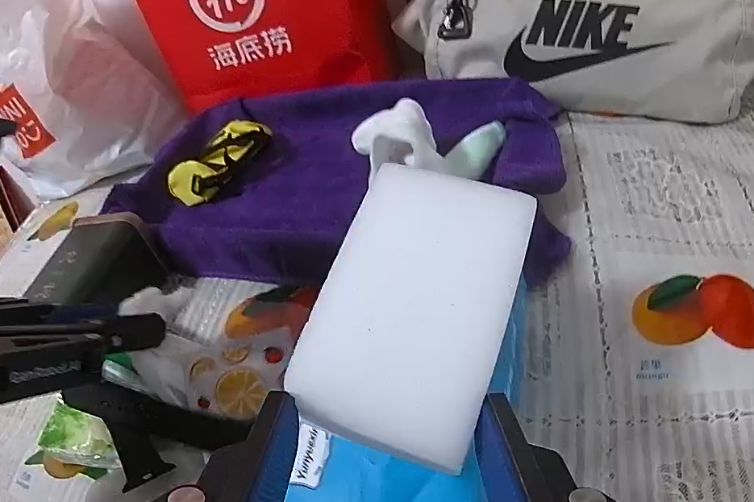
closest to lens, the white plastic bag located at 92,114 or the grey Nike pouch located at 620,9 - The grey Nike pouch.
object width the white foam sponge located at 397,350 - 4.8 centimeters.
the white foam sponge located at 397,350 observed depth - 11.6 centimeters.
